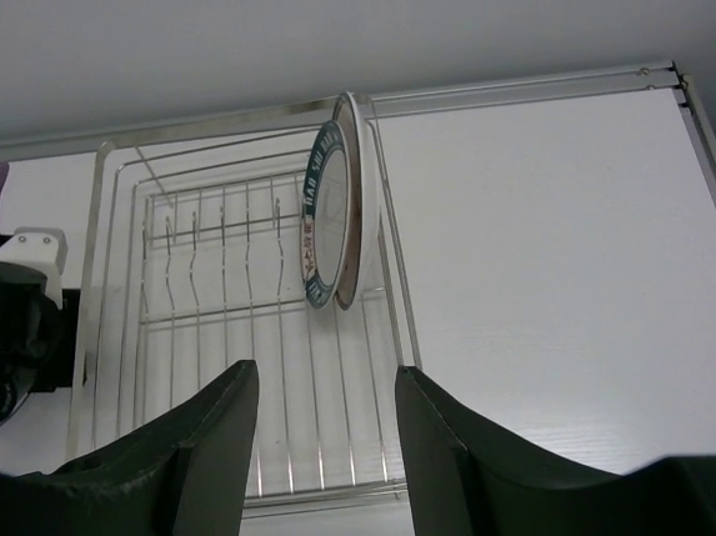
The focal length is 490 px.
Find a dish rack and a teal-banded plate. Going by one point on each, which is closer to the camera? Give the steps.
Dish rack: pixel (193, 281), depth ≈ 58.3 cm
Teal-banded plate: pixel (326, 184), depth ≈ 51.2 cm
Depths: 51.2 < 58.3
Answer: teal-banded plate
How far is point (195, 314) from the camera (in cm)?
56.4
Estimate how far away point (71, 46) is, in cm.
60.9
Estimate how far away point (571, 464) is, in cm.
7.7
